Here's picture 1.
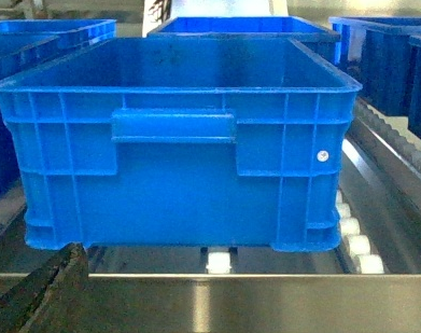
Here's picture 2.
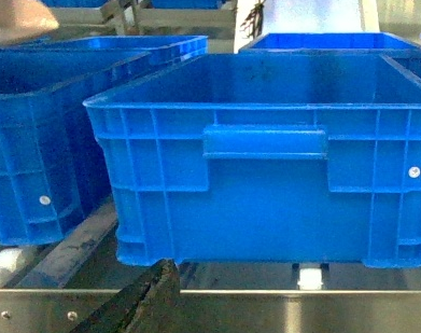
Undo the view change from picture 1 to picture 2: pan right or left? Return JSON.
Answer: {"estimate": "right"}
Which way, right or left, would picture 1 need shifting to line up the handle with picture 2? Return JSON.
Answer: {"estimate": "right"}
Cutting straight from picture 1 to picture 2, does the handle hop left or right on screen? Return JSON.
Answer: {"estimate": "right"}
